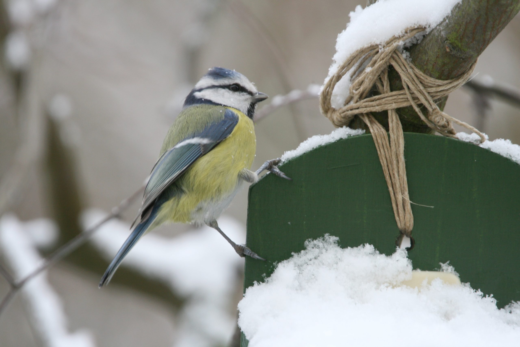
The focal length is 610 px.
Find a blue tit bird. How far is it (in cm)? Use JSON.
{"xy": [202, 159], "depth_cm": 31.9}
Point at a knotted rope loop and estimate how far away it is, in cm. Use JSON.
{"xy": [387, 100], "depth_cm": 24.8}
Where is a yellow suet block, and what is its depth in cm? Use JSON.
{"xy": [430, 277], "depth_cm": 24.1}
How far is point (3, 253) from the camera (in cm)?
47.4
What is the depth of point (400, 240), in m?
0.246
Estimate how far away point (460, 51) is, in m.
0.232
